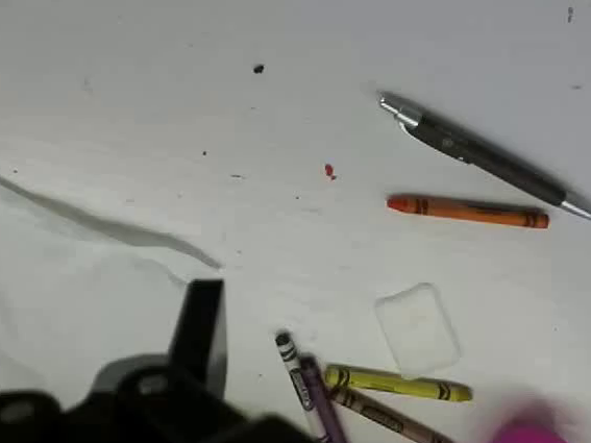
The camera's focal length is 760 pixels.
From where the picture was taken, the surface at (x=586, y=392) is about 45.8 cm away.
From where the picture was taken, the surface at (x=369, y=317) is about 44.2 cm away.
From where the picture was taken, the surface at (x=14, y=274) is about 43.1 cm away.
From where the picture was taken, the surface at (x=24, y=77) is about 39.9 cm away.
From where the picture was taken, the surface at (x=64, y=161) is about 41.2 cm away.
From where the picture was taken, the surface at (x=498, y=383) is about 45.5 cm away.
